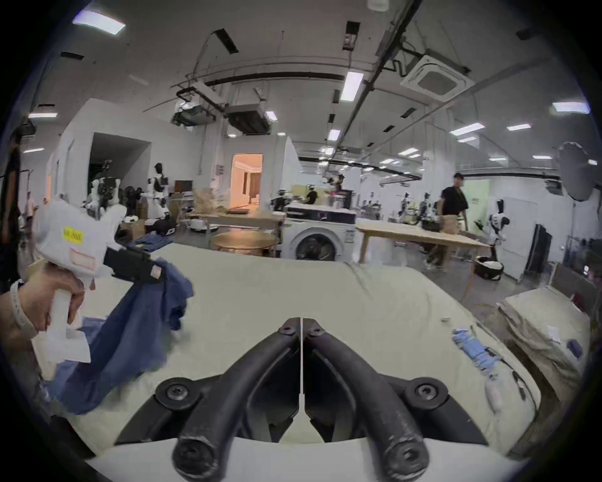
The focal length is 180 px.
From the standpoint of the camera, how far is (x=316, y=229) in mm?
1411

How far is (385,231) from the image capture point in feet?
4.48

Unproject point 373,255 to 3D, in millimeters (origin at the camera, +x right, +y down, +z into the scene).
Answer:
(1403, 283, 3264)

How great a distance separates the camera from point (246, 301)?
0.58 m

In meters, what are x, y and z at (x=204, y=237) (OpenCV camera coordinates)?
(-2.003, -0.087, 3.373)

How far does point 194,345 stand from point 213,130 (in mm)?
6724

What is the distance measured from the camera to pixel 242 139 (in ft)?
18.46

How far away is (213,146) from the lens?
16.637 feet

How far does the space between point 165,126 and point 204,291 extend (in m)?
5.71

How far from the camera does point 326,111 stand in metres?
6.79

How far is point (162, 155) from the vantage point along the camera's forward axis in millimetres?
3656

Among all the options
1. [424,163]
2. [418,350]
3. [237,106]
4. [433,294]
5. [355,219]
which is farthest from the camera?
[424,163]

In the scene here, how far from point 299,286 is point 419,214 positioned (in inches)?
208.21

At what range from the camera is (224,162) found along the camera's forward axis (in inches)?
228.02

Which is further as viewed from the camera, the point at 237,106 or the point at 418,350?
the point at 237,106

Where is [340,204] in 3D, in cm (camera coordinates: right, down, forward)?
(32.4, -30.6, 144.1)

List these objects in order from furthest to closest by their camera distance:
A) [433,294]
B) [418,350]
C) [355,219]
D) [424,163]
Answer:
1. [424,163]
2. [355,219]
3. [433,294]
4. [418,350]

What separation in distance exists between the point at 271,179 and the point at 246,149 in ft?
4.97

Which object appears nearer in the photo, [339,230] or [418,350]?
[418,350]

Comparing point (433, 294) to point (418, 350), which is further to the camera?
point (433, 294)

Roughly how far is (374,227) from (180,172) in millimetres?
5784

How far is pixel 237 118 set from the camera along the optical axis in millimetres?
4283

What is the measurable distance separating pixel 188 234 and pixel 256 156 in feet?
13.55
